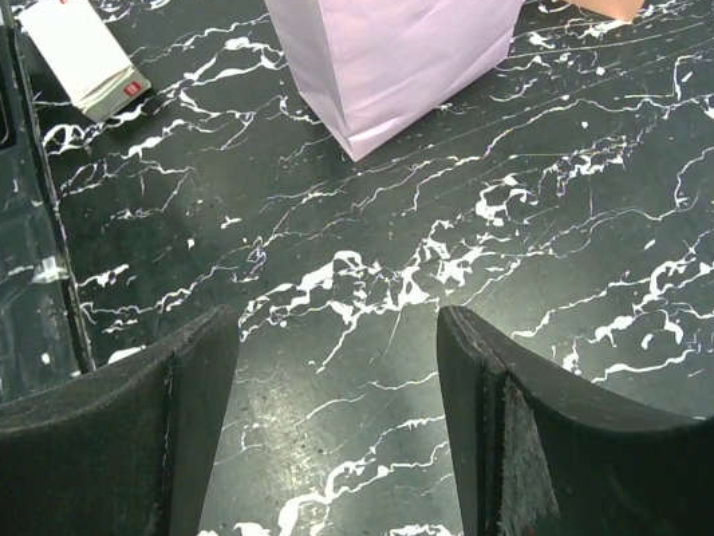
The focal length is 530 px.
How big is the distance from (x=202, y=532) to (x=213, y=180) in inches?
10.08

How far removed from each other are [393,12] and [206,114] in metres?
0.23

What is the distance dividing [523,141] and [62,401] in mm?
380

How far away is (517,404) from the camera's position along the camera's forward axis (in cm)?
8.7

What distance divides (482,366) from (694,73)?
0.41 meters

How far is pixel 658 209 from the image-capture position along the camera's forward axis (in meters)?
0.38

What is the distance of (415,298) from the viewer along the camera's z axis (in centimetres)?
38.0

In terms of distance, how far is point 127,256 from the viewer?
0.41m

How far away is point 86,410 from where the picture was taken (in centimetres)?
7.3

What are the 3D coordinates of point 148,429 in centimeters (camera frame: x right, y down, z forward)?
(-3.4, 2.6, 8.7)

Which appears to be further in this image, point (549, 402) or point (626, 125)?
point (626, 125)

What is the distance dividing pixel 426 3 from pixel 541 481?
248 mm

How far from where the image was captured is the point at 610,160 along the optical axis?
387mm

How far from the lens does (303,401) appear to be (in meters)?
0.37

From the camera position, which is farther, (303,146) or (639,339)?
(303,146)

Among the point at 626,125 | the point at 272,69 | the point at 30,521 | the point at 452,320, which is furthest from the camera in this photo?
the point at 272,69

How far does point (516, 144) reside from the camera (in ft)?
1.30

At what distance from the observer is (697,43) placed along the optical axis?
0.40 meters

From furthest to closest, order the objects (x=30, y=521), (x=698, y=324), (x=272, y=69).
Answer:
(x=272, y=69)
(x=698, y=324)
(x=30, y=521)

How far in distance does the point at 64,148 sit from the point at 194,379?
41.1 cm

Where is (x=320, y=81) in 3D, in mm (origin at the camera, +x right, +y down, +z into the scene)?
(-24, -127, 354)

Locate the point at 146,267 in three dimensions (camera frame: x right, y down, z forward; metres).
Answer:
(-0.162, -0.001, 0.409)

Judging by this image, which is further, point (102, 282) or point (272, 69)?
point (272, 69)
